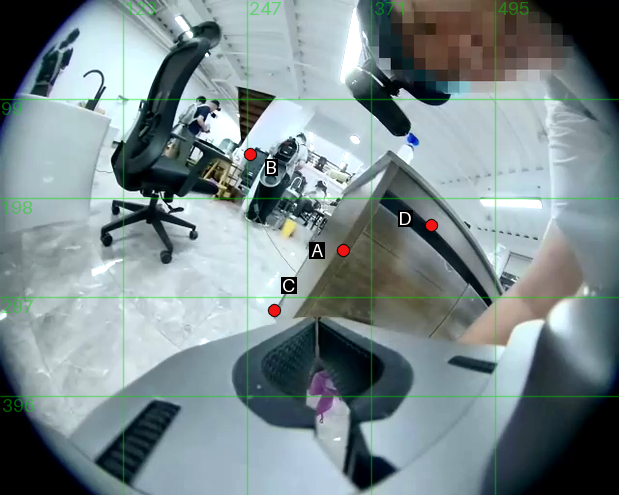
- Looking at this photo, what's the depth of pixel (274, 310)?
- 80.3 cm.
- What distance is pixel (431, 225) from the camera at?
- 25.0 cm.
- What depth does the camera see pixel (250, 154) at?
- 278.8 cm.
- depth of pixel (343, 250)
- 25.8 cm.
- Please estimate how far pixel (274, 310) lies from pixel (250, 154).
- 336.3 cm.
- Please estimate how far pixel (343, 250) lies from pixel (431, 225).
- 19.3 cm.
